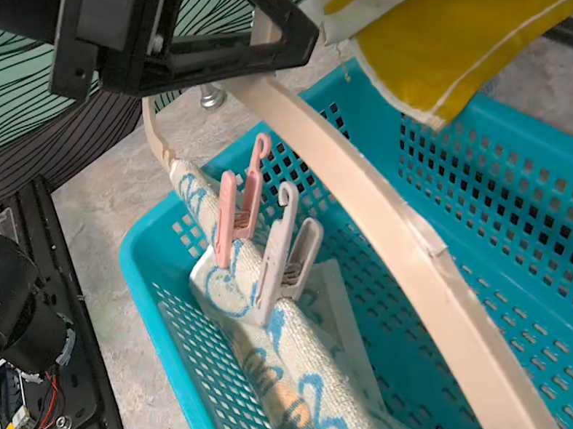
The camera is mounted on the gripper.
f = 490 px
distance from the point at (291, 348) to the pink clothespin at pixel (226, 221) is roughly 74 millimeters
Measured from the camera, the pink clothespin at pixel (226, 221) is 275 millimeters away.
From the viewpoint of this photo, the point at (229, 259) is 285 millimeters away.
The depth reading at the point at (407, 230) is 170 millimeters.
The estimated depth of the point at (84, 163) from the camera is 706 millimeters.
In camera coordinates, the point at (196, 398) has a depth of 281 millimeters.
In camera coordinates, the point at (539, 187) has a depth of 343 millimeters.
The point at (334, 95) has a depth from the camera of 432 millimeters.
